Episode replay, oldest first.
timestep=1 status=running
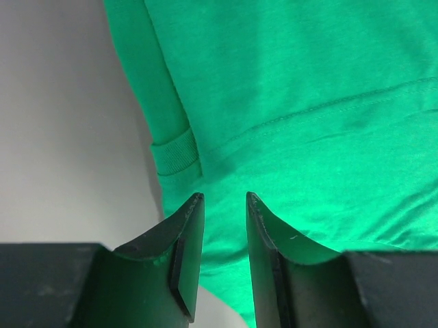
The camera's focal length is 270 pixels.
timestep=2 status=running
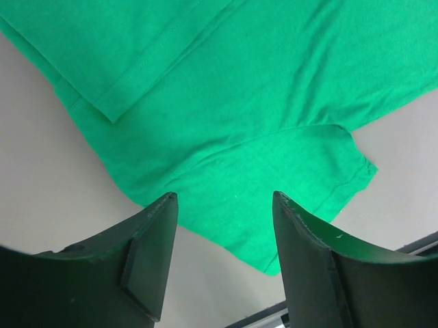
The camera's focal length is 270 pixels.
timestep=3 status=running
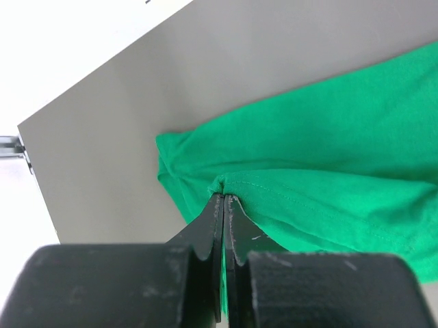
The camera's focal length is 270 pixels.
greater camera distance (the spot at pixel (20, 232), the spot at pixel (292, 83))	the spot at pixel (20, 232)
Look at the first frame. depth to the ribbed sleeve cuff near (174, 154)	154mm
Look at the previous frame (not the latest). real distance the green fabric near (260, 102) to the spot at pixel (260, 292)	232mm
